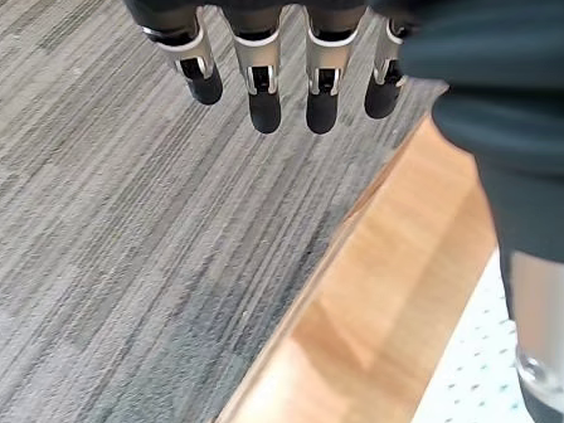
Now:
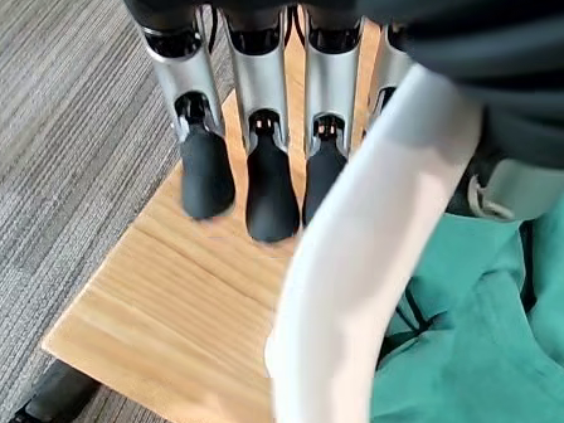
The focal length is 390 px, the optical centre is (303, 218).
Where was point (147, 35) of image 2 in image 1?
on the gripper
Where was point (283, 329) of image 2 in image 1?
moved
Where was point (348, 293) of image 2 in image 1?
moved
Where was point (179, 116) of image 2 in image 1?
moved
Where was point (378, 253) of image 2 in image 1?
moved
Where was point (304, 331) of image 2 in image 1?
moved
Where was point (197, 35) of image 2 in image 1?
on the gripper
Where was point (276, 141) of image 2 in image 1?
moved
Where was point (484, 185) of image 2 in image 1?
on the gripper
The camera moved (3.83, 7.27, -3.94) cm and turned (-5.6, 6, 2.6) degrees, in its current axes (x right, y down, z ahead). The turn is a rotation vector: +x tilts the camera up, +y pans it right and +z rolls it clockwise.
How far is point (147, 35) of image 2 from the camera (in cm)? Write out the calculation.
Match in image 1: it moves with the camera, so can't triangulate
Depth ≈ 9.5 cm
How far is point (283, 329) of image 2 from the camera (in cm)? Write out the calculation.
Match in image 1: it moved, so can't triangulate
Depth ≈ 6.5 cm
